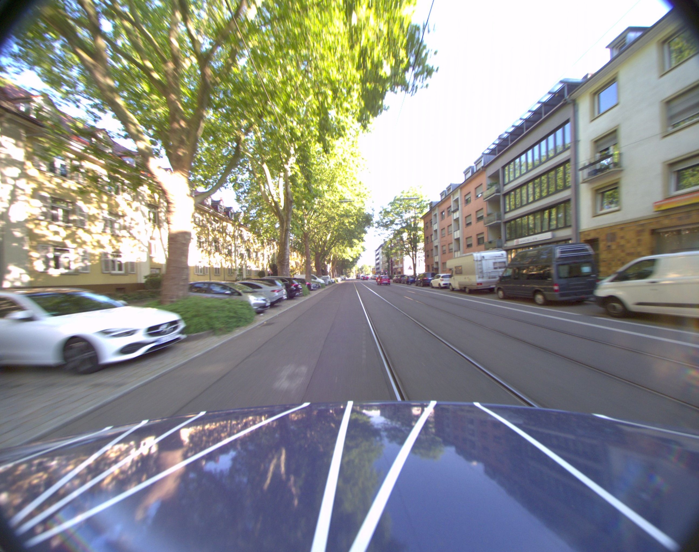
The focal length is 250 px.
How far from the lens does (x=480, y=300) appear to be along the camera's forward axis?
14054 mm

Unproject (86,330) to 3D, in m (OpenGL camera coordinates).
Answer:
(-4.57, -0.90, -4.25)

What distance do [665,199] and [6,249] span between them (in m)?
33.1

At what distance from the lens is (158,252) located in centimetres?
2253

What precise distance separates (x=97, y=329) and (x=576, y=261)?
15.5 metres

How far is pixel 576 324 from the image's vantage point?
7.41 metres

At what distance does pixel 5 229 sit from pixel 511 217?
114ft

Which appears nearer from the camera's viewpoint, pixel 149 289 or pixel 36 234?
pixel 36 234

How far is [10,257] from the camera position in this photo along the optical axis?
12.5 meters

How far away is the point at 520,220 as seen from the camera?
24.9 metres

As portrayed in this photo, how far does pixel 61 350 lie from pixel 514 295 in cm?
1624

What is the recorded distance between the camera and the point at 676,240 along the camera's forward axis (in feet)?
40.2

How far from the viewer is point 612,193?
55.2 feet

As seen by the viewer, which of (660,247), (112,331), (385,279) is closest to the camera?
(112,331)

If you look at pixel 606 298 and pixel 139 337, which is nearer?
pixel 139 337

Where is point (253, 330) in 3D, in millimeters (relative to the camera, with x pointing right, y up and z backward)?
(-3291, -1744, -8263)

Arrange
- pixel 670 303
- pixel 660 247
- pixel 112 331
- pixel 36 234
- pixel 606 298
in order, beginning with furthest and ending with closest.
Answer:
pixel 36 234
pixel 660 247
pixel 606 298
pixel 670 303
pixel 112 331

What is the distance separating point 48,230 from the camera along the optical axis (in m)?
14.3

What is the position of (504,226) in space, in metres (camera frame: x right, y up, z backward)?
(15.67, 5.33, -24.94)

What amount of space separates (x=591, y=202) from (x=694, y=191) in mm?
4904

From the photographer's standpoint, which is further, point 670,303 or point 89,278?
point 89,278

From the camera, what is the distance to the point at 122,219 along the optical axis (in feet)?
62.8

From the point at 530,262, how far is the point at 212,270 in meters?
32.5
